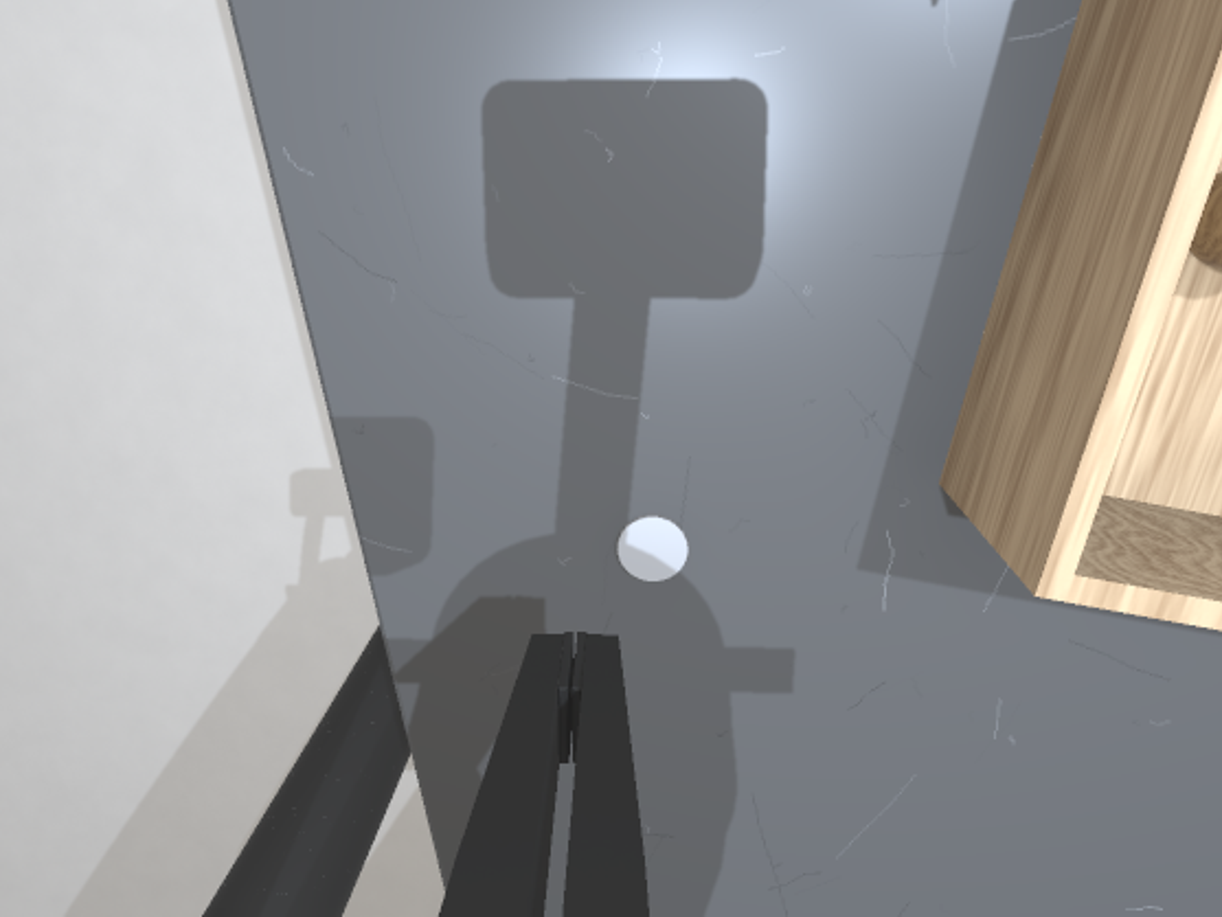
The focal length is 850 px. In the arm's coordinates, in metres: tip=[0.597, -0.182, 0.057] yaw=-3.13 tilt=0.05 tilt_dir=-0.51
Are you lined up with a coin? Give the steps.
Coin: pixel (652, 547)
Going straight down, the gripper lands at: (597, 537)
Error right in the image ≈ 0.015 m
Error up in the image ≈ -0.001 m
Image right, in the arm's axes = (cos(yaw), sin(yaw)) = (cos(-3.13), sin(-3.13)) = (-1.000, -0.012)
Image up, in the arm's axes = (-sin(yaw), cos(yaw)) = (0.012, -1.000)
Move = error right * image right + error up * image up = 0.015 * (-1.000, -0.012) + (-0.001) * (0.012, -1.000) = (-0.015, 0.001) m
New position = tip + move = (0.597, -0.182) + (-0.015, 0.001) = (0.582, -0.181) m
Length of the move = sqrt((-0.015)^2 + 0.001^2) = 0.015 m
Lined up (within 0.02 m)? 0.015 < 0.02, so yes
